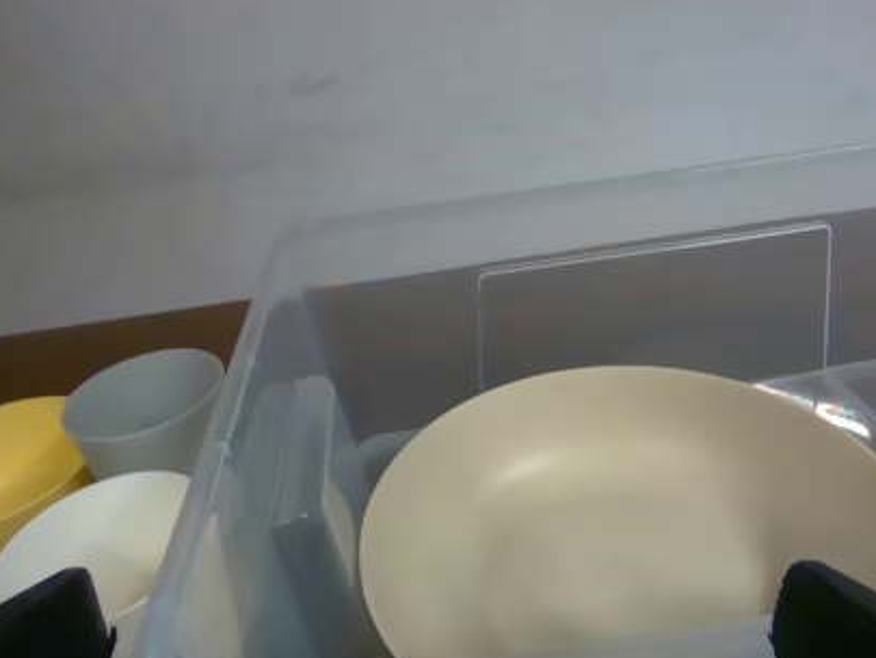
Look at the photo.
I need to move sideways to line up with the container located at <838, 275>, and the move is 21.0 cm right.
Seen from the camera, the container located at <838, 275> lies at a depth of 37.7 cm.
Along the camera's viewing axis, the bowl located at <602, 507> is 30.4 cm out.
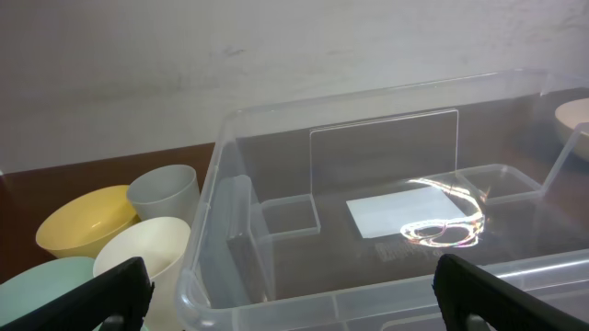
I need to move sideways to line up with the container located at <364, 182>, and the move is 9.3 cm right.
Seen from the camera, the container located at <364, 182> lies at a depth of 40.5 cm.
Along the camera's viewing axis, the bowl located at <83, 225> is 38.8 cm out.
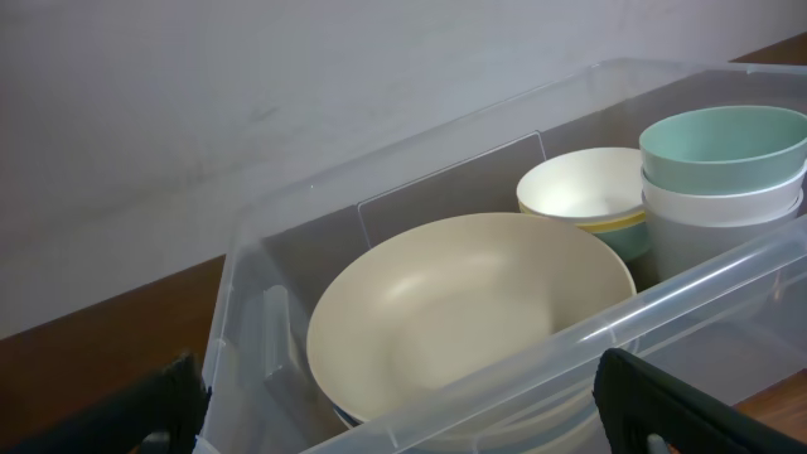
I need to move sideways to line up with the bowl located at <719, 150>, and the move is 19.8 cm right.
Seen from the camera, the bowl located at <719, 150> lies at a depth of 25.5 cm.
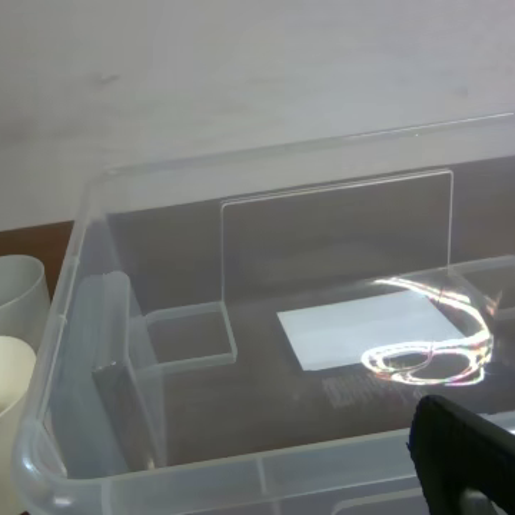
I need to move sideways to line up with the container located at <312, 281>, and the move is 10.1 cm right.
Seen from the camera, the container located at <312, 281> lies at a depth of 40.3 cm.
